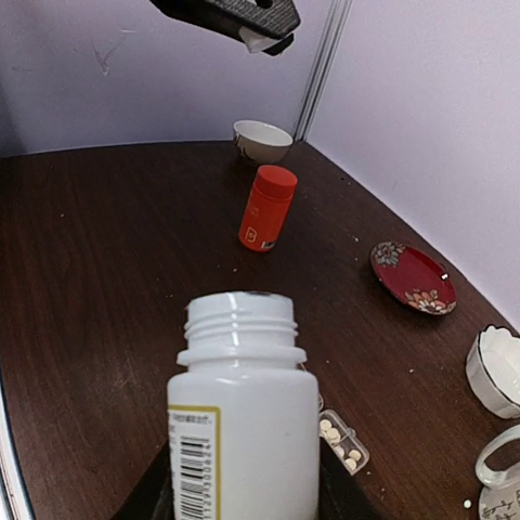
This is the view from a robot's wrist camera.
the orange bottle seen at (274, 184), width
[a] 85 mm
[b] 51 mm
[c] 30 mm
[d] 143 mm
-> b
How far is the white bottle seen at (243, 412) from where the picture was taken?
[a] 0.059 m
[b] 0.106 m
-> a
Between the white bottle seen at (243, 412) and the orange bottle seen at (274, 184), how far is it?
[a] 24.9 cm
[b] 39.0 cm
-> b
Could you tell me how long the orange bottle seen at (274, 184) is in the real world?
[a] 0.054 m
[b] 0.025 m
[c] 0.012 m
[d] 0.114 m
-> d
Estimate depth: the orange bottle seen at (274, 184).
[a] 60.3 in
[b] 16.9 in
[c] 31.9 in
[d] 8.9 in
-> b
